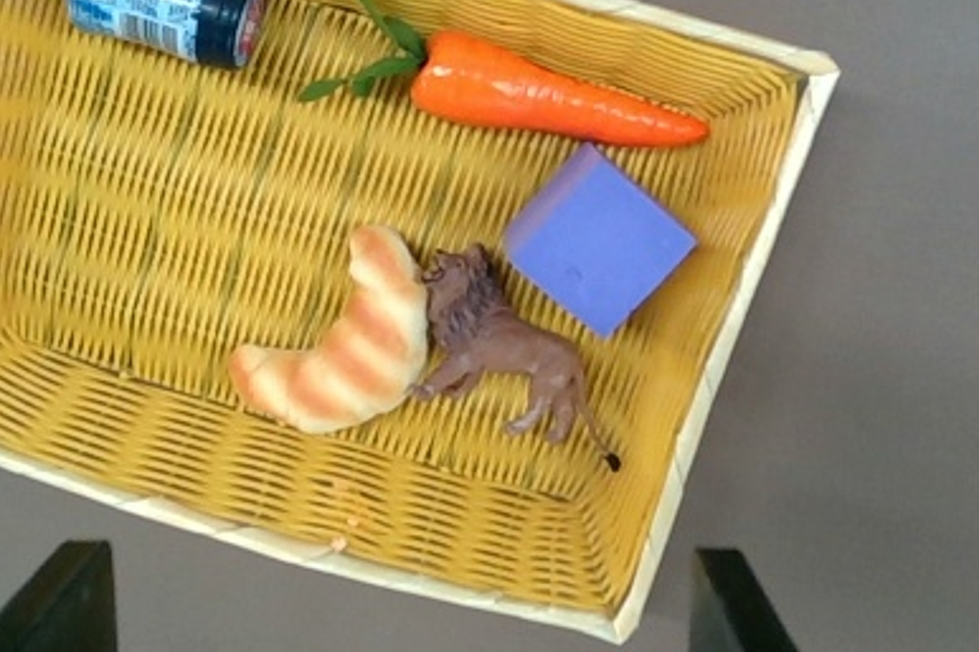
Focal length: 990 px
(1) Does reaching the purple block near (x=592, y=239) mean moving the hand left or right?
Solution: right
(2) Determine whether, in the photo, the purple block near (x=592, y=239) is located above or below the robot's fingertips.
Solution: above
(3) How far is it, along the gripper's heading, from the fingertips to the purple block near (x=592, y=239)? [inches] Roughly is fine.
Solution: ~11 in
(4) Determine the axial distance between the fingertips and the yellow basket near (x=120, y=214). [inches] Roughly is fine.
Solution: ~14 in
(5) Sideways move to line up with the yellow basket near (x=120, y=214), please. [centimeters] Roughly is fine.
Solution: 17 cm left
